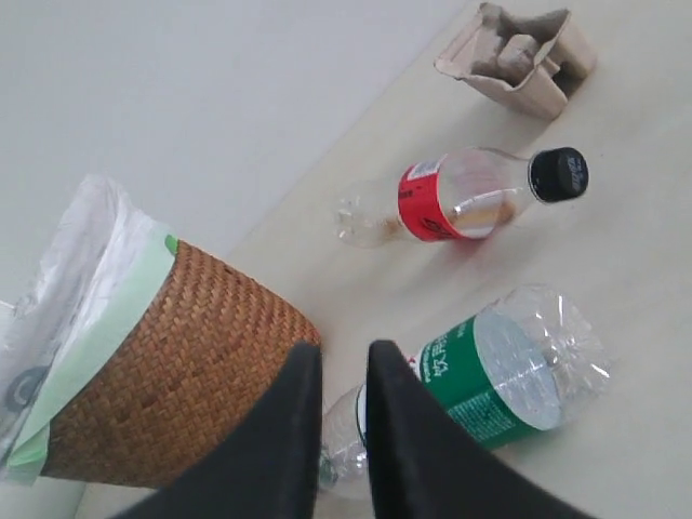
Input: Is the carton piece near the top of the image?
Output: Yes, at the top right.
Input: depth of the green bottle at (x=487, y=383)
I need it in meters. No need to be exact.
Output: Estimated at 0.25 m.
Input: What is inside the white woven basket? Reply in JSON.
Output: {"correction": "The woven basket is brown, not white.", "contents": "A plastic bag lines it; no other contents are clearly visible."}
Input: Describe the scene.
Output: Two clear plastic bottles, one with a red label and one with a green label, lie on a pale surface beside a brown woven basket lined with a plastic bag. A small piece of molded carton sits at the upper right. Two dark, blurry gripper fingers reach in from the bottom.
